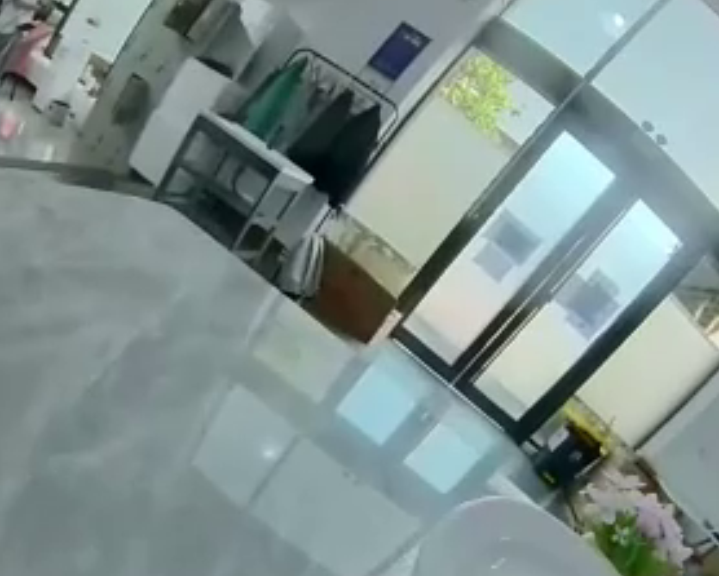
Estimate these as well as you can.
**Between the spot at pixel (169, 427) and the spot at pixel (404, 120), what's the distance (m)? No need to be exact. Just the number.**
3.33

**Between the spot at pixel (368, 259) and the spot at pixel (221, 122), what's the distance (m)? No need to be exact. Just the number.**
1.60

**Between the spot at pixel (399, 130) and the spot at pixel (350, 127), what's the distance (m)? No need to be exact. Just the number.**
0.60

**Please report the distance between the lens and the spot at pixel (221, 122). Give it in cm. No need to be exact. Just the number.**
233

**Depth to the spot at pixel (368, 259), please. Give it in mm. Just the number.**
3429

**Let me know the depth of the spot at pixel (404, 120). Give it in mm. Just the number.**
3245

